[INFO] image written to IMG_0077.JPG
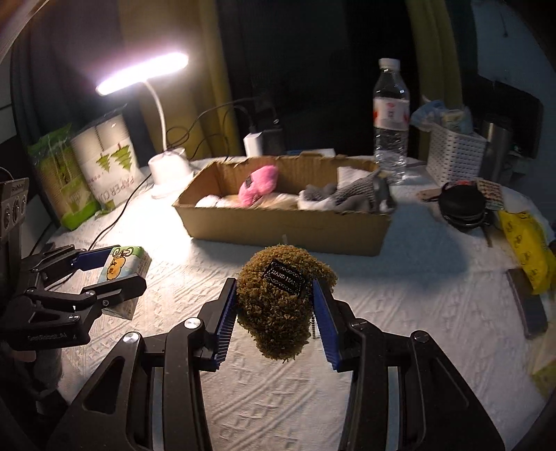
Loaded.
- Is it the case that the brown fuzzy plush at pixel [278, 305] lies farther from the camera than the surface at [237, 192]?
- no
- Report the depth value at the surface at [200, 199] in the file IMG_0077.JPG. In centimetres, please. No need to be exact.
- 32cm
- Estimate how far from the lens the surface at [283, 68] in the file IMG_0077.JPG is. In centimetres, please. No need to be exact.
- 64cm
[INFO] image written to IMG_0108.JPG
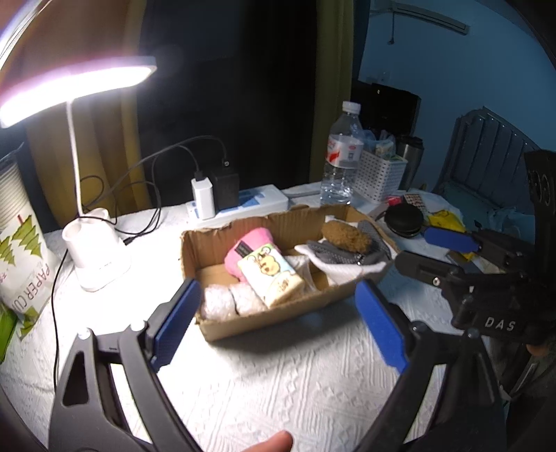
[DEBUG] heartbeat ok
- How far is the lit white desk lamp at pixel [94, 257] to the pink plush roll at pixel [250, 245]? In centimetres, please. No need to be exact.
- 25cm
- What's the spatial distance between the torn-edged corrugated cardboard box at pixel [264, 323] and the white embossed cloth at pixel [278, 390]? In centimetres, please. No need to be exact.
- 8cm
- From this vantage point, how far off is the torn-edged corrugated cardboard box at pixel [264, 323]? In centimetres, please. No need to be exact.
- 21cm
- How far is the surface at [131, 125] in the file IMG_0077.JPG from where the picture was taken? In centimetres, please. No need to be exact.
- 51cm
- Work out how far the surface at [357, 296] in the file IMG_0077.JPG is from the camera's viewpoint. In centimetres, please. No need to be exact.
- 19cm
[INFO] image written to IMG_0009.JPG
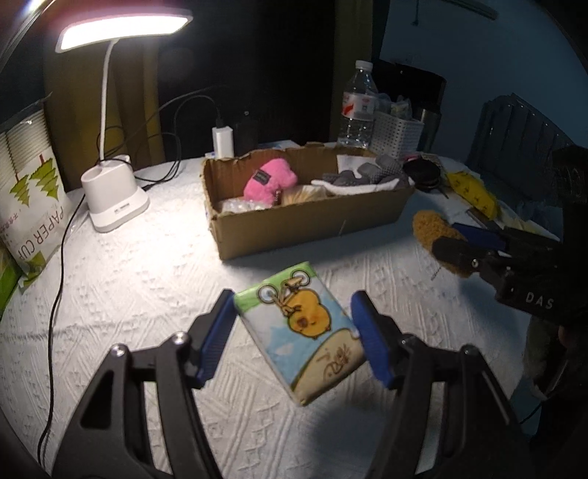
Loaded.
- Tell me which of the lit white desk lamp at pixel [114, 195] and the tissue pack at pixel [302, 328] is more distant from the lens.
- the lit white desk lamp
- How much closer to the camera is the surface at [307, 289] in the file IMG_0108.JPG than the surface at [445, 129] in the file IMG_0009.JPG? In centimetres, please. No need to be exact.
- 130cm
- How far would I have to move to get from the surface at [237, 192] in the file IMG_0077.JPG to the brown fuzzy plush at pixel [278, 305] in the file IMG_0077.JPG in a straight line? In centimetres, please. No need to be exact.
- 28cm
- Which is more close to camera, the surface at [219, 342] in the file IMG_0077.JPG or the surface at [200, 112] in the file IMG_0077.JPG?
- the surface at [219, 342] in the file IMG_0077.JPG
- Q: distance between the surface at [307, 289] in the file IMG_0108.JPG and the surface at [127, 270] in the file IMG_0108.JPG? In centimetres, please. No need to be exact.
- 26cm
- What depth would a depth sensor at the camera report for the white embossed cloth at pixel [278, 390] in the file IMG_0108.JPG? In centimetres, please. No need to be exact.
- 17cm
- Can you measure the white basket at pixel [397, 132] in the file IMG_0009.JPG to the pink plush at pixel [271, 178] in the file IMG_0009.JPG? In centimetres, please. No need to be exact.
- 36cm
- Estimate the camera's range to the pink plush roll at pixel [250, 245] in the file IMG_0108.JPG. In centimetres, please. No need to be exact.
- 26cm
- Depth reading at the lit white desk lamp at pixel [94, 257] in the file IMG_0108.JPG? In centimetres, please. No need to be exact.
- 24cm
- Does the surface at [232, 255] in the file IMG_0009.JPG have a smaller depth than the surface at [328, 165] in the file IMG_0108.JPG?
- yes
